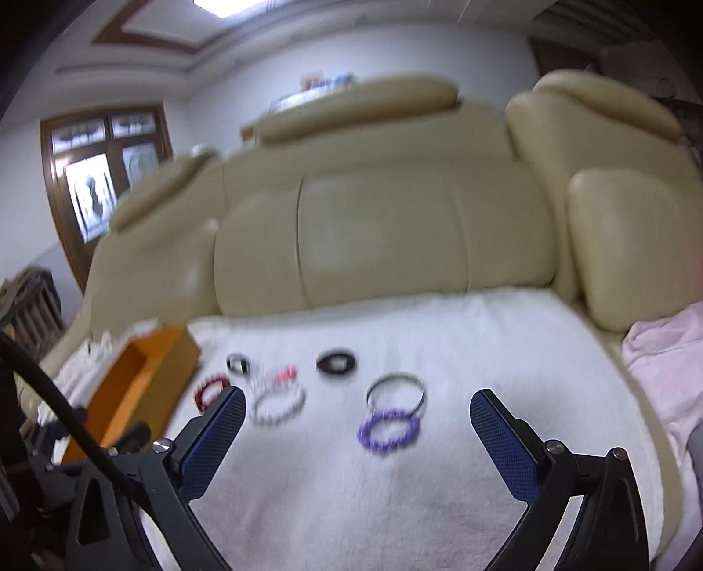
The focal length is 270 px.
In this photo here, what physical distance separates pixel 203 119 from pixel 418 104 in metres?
4.633

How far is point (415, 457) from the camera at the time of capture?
20.9 centimetres

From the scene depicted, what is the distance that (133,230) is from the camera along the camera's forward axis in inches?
26.94

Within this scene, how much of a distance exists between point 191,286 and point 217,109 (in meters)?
4.414

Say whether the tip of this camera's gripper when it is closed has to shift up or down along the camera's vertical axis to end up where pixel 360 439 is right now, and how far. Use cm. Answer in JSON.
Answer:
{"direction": "down", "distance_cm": 8.7}

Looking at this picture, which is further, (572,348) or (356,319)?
(356,319)

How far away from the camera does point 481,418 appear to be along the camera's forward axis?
100 millimetres

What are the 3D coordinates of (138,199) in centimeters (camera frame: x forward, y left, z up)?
(62.3, 72.3, 37.0)

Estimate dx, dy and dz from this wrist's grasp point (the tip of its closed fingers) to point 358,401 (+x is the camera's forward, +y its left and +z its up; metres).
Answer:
(0.151, -0.001, -0.061)

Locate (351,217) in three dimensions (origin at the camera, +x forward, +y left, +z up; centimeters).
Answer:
(42.9, 0.8, 15.3)

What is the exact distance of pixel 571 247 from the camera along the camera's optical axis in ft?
1.285

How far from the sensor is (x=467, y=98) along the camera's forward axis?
0.473 meters

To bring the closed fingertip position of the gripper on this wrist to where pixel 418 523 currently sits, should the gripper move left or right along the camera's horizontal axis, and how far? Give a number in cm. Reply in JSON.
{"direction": "right", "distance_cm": 4.7}

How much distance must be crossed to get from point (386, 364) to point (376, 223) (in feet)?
0.750

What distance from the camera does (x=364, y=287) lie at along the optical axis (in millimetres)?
433

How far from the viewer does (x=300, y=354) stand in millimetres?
368

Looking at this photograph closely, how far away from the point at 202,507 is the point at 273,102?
171.89 inches

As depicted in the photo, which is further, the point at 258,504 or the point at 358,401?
the point at 358,401

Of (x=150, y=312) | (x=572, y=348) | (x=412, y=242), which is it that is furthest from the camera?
(x=150, y=312)

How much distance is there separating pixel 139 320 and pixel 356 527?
28.65 inches

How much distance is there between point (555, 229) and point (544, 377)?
13.32 inches

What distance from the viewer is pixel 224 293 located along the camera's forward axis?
52.4 cm

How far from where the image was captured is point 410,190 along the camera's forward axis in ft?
1.369

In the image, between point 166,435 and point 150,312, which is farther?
point 150,312

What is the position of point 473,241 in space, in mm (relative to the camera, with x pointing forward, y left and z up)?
(399, -188, 111)

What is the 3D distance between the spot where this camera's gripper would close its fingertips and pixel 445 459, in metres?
0.138

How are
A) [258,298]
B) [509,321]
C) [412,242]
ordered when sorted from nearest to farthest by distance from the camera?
1. [509,321]
2. [412,242]
3. [258,298]
